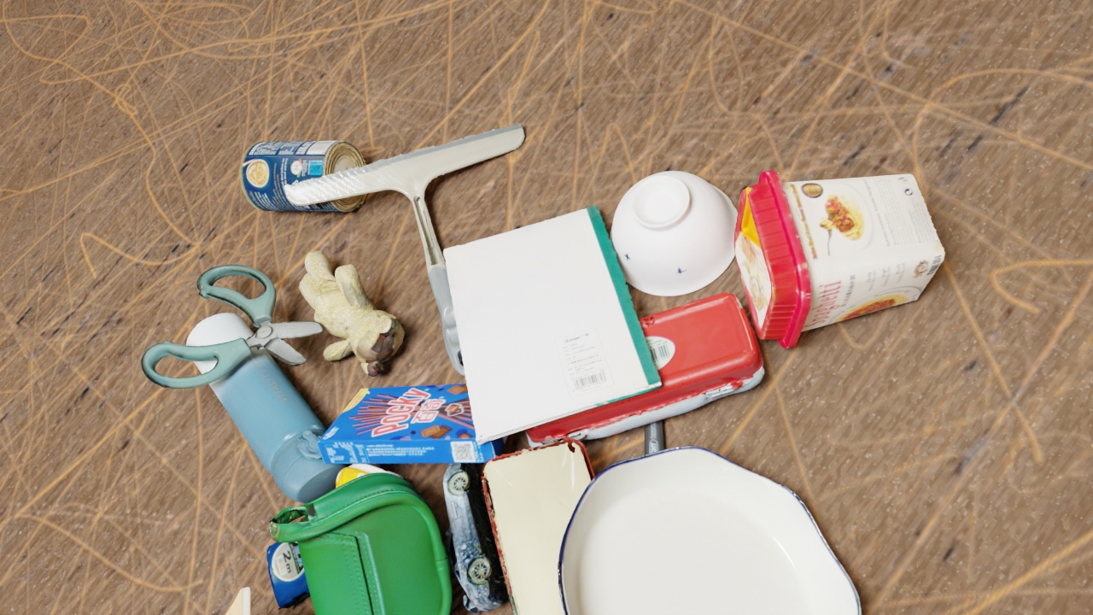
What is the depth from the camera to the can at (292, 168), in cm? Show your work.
Opposite edges: (242, 164), (365, 164)
Real size across the view: about 13.1 cm
Apparent size = 365 - 242 = 123 px
Focal length: about 780 px
Distance = focal length * real size / apparent size = 780 * 13.1 / 123 = 83.1 cm
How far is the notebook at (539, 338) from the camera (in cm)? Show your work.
Opposite edges: (516, 228), (570, 415)
Real size across the view: about 16.4 cm
Apparent size = sqrt((570 - 516)^2 + (415 - 228)^2) = 195 px
Distance = focal length * real size / apparent size = 780 * 16.4 / 195 = 65.6 cm
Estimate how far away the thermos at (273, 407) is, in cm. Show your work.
Opposite edges: (204, 319), (326, 492)
Real size across the view: about 20.0 cm
Apparent size = sqrt((326 - 204)^2 + (492 - 319)^2) = 212 px
Distance = focal length * real size / apparent size = 780 * 20.0 / 212 = 73.6 cm
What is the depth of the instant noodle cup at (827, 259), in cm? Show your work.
Opposite edges: (735, 255), (945, 255)
Real size across the view: about 15.9 cm
Apparent size = 945 - 735 = 210 px
Distance = focal length * real size / apparent size = 780 * 15.9 / 210 = 59.1 cm
